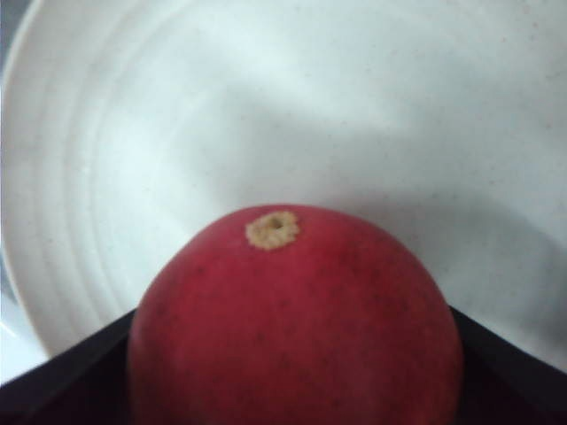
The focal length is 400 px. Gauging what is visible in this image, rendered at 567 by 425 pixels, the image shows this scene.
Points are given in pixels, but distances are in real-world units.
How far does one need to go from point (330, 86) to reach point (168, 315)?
0.077 meters

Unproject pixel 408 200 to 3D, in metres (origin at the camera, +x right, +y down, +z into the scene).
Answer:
(0.034, -0.003, 0.117)

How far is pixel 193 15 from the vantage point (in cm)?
11.2

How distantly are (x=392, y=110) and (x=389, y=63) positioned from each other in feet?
0.041

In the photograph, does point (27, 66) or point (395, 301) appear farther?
point (27, 66)

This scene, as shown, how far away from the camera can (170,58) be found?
0.391ft

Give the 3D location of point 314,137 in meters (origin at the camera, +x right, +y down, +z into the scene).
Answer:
(0.007, -0.022, 0.120)

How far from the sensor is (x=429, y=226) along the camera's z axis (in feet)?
0.381

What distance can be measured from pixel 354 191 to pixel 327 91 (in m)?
0.031

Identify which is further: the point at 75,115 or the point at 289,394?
the point at 75,115

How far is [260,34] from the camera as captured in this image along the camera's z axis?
11.6 cm

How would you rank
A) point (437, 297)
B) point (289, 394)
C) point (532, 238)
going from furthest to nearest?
point (532, 238) > point (437, 297) > point (289, 394)

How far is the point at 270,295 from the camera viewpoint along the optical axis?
0.070 m

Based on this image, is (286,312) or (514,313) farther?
(514,313)

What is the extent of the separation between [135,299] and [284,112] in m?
0.090

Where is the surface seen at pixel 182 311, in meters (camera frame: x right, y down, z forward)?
(-0.020, 0.018, 0.072)

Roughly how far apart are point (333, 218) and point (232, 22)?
0.066 m

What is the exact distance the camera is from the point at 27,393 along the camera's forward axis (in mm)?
71

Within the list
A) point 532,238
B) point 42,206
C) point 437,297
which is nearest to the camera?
point 437,297

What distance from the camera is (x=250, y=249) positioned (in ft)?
0.250

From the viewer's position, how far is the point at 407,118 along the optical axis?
111 mm

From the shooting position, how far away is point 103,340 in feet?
0.294

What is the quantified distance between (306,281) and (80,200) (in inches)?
4.00
